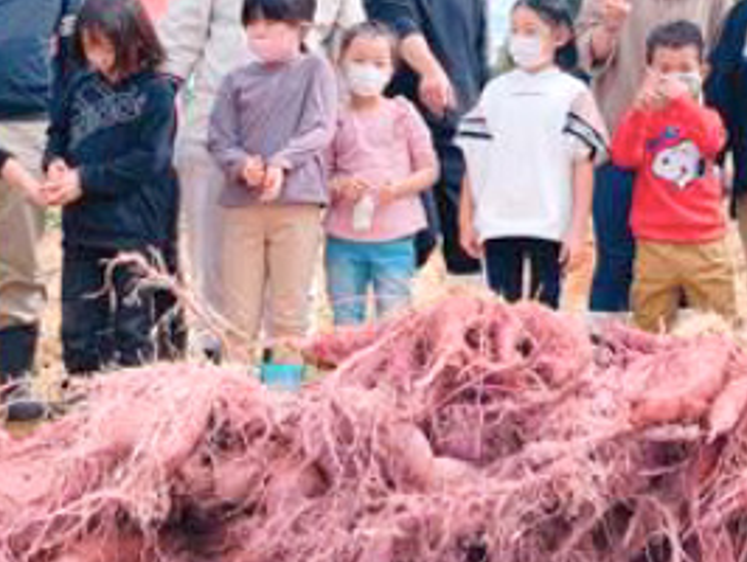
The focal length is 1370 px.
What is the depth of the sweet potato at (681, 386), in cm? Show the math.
Endpoints: (631, 423), (733, 346)
True size ≈ 22.4 cm
Size in pixels = √((733 − 631)² + (423 − 346)²) = 128 px
Distance = focal length × true size / size in pixels = 1370 × 22.4 / 128 = 239.7 cm
